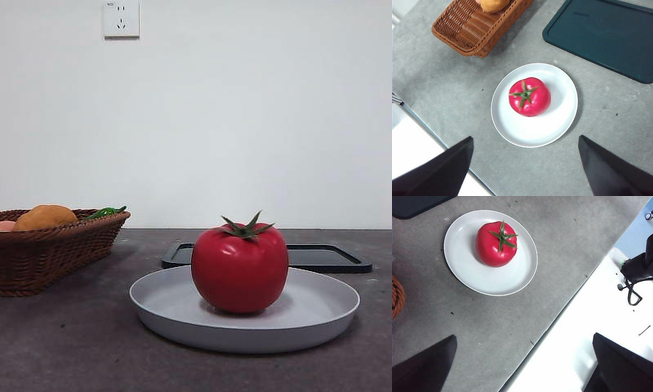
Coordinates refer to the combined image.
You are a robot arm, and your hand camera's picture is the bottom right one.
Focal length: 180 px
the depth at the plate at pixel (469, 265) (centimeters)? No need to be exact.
36
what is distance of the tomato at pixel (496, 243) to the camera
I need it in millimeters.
321
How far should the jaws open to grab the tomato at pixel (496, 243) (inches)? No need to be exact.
3
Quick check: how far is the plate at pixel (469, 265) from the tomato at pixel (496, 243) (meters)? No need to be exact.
0.07
